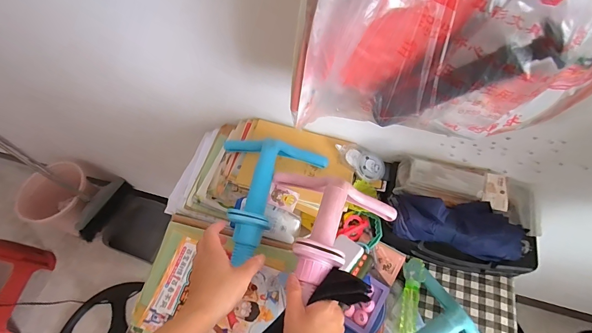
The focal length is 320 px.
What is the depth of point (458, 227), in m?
0.508
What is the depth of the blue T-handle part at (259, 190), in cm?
54.7
